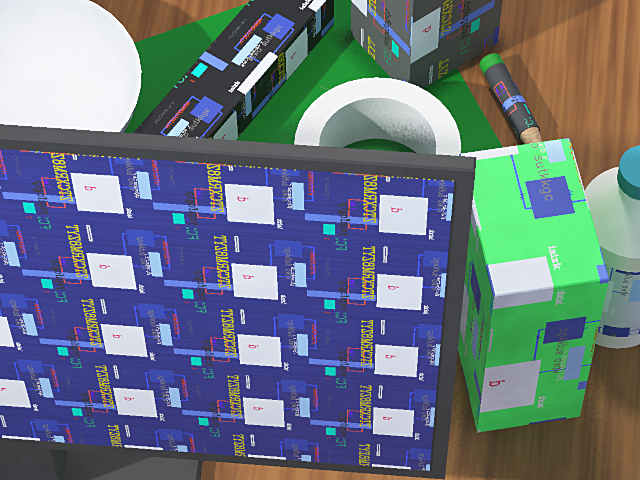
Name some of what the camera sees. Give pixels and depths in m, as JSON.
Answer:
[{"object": "box", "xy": [529, 287], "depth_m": 1.171}]

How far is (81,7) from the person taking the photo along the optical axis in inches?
56.38

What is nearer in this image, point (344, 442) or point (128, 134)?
point (128, 134)

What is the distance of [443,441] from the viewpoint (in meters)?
1.159

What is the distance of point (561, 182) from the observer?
120.7 centimetres

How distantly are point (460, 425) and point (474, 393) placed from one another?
29 millimetres

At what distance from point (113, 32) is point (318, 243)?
47.7 cm

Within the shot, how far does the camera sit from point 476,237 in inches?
47.26

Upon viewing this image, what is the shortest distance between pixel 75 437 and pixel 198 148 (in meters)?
0.312

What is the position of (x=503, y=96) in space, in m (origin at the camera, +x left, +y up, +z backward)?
(-0.124, 0.097, -1.431)

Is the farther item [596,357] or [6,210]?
[596,357]

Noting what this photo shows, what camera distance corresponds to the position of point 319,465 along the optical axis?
3.934 feet

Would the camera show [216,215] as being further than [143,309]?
No

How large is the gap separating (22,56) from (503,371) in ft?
1.397

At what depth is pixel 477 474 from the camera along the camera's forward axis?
1.300 m

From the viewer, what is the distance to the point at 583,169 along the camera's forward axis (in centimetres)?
141.6

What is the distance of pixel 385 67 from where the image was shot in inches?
57.22

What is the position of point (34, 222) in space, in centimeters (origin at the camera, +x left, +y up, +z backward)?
(13.5, 0.8, -99.8)
